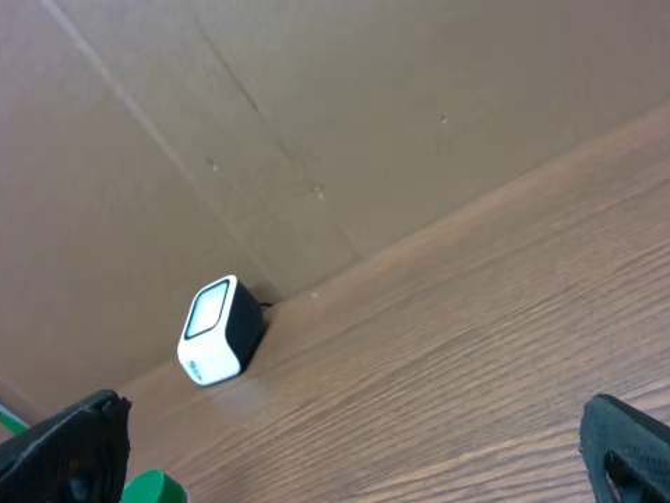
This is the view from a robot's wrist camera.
<question>Point <57, 71> is how far from the camera in centimeters? Format: JSON</question>
<answer>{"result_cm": 60.7}</answer>
<question>Determine the distance from point <291, 404> to point <570, 109>. Give it in centimeters. Format: JSON</question>
<answer>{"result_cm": 47.1}</answer>
<question>Can you tell how far point <385, 291> is from the camera in centimeters? Format: JSON</question>
<answer>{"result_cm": 54.3}</answer>
